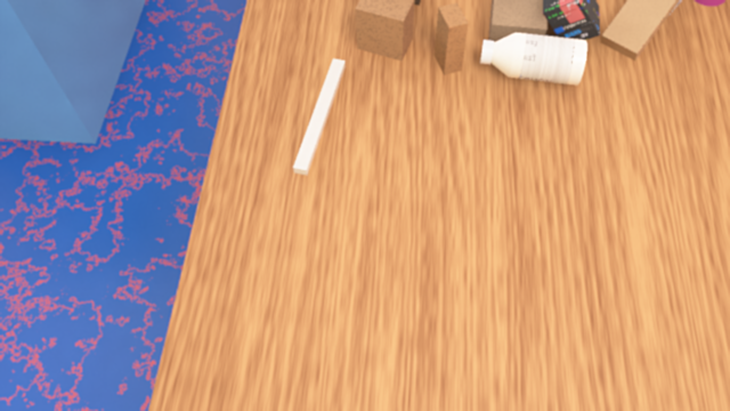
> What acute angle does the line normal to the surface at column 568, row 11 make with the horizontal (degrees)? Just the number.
0
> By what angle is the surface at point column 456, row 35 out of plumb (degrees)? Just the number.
0
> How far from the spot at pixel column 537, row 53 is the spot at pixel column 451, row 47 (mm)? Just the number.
109
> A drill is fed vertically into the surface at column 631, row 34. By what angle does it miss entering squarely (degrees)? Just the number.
20
